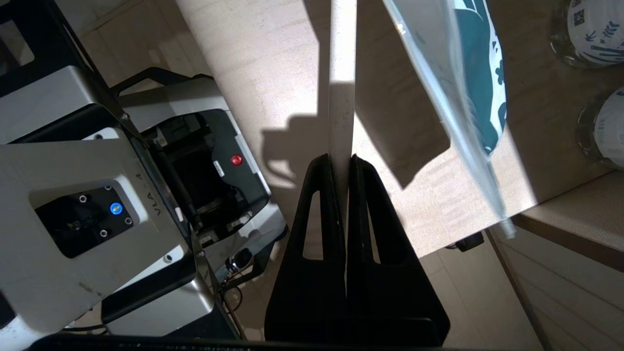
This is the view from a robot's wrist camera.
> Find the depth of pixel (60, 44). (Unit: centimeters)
Roughly 39.3 centimeters from the viewpoint.
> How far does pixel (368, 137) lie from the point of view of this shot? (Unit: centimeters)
I'd estimate 26.8 centimeters.
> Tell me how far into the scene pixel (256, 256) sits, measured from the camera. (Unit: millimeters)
Estimated at 831 millimeters.
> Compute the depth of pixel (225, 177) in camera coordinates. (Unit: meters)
0.794 meters or so.
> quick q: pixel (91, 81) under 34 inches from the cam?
yes
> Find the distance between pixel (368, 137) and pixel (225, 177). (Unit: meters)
Approximately 0.591 meters.
